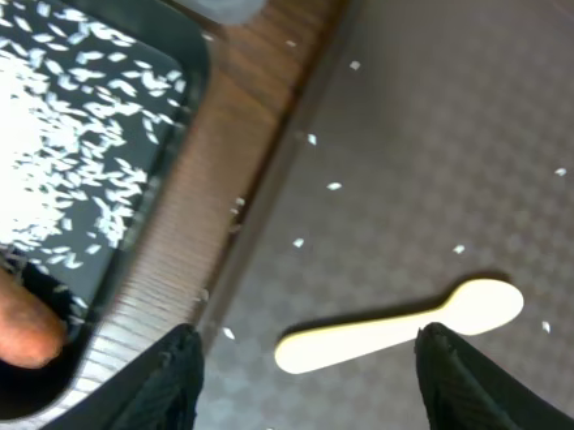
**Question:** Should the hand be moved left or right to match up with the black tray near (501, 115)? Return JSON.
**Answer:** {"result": "right"}

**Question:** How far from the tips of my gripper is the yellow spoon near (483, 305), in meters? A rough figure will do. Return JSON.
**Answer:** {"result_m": 0.21}

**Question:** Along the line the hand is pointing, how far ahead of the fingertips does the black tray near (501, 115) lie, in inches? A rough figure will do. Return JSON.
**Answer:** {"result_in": 8}

